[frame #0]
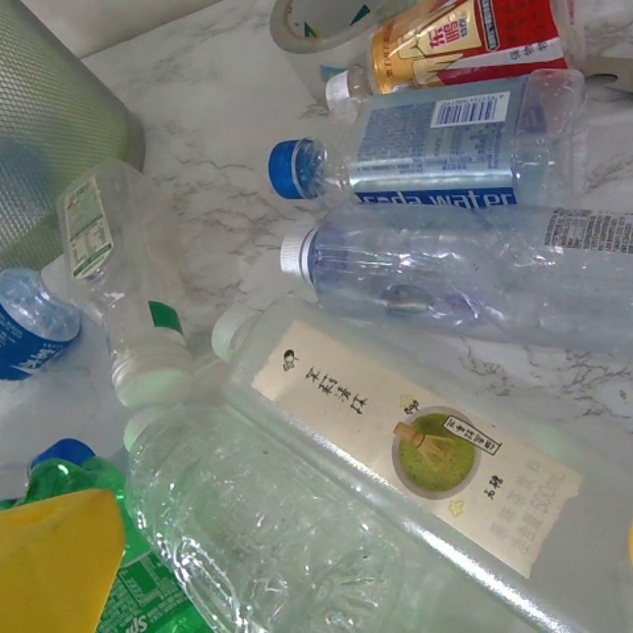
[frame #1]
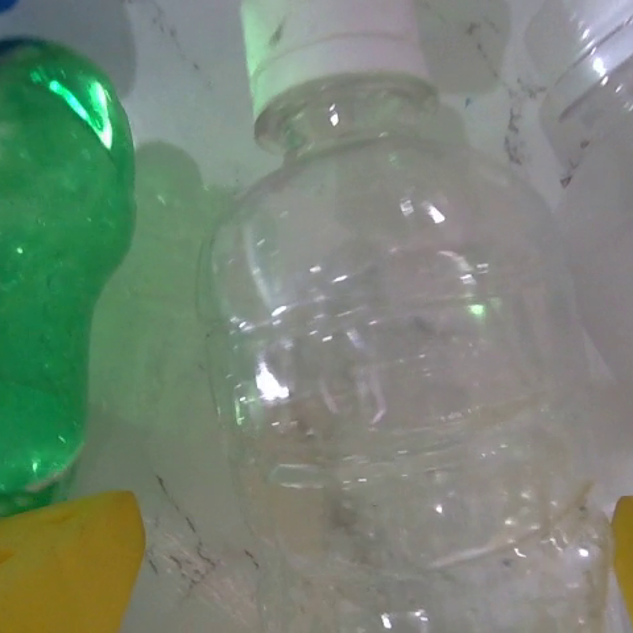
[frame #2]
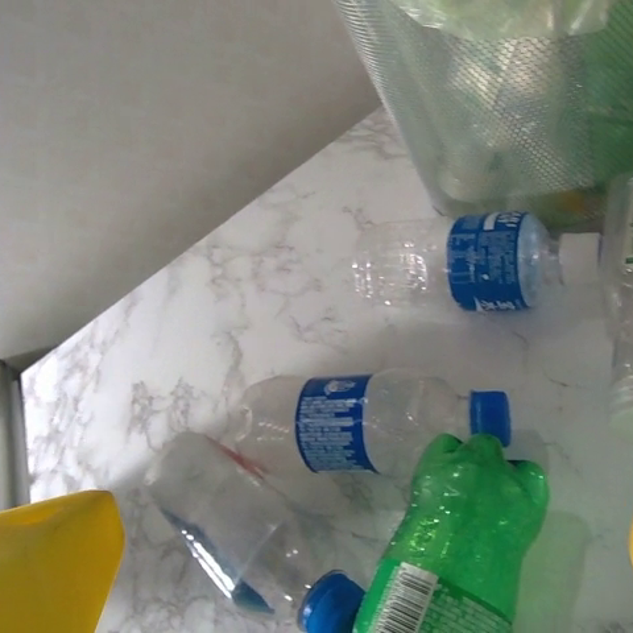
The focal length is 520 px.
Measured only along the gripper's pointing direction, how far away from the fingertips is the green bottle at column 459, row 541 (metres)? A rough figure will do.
Approximately 0.08m.
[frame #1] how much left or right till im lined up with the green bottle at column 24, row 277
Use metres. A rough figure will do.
About 0.06m left, I think.
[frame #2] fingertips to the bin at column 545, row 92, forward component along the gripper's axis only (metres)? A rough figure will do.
Around 0.25m to go.
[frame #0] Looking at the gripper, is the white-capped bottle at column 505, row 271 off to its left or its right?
The white-capped bottle at column 505, row 271? right.
